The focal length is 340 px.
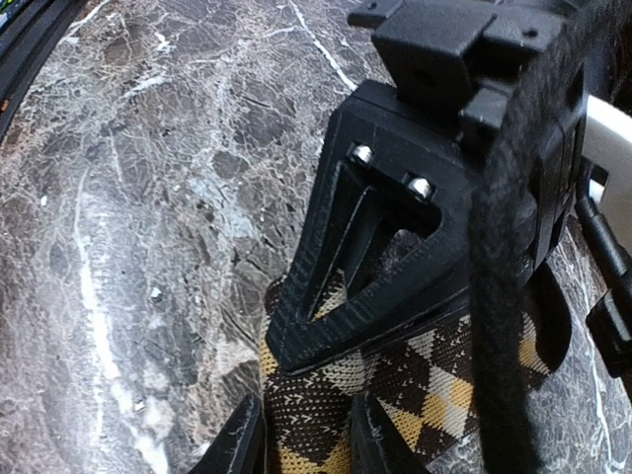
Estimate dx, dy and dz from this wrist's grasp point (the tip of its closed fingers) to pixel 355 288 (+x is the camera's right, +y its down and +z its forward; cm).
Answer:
(1.6, -3.4, 2.0)

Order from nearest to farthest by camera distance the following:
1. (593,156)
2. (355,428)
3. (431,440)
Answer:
(593,156)
(355,428)
(431,440)

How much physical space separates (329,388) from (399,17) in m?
0.10

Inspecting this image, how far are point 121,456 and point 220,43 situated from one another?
0.763 feet

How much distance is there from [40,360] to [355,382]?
111 millimetres

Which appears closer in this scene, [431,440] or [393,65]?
[393,65]

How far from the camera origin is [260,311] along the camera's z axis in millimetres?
122

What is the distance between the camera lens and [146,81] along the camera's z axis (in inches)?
6.53

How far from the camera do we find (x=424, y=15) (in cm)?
6.2

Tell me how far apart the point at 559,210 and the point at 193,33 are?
0.779 feet

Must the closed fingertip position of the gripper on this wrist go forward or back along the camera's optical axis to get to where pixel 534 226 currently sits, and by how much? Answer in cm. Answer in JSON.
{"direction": "back", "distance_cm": 2.8}

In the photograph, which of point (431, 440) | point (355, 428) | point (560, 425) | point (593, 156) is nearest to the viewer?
point (593, 156)

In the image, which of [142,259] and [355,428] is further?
[142,259]

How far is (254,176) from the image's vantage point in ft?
0.49

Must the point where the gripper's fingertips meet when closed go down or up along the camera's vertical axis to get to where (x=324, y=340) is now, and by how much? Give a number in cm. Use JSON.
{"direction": "up", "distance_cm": 2.5}

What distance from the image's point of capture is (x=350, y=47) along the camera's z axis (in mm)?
233

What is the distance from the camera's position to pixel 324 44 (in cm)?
22.6

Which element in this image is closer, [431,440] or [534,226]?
[534,226]

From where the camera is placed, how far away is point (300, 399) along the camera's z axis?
0.09m

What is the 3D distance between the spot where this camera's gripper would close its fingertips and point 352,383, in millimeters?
15

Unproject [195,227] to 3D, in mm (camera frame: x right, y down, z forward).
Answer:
(-45, -4, 132)

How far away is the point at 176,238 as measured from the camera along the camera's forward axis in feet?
0.42

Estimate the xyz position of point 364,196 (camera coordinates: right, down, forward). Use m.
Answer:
(0.018, -0.013, 0.104)

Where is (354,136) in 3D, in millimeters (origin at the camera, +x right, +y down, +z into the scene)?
(13, -29, 93)

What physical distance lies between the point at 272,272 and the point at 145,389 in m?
0.07

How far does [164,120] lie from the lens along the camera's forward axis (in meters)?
0.15
